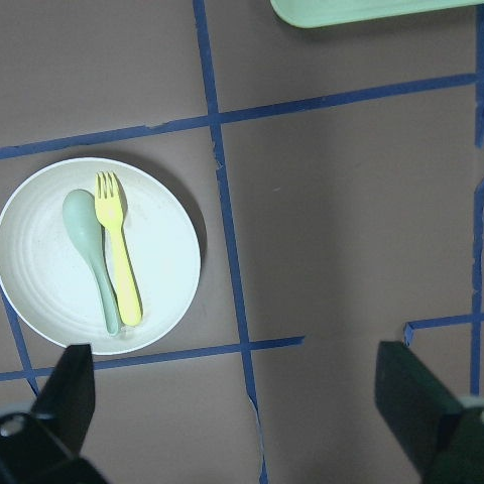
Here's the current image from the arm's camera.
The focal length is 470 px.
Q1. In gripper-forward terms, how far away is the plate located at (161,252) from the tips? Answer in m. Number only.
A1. 0.306

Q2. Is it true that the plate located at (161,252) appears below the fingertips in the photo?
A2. no

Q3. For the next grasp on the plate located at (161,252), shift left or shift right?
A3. left

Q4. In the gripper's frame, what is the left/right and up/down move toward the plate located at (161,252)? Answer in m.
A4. left by 0.056 / down by 0.037

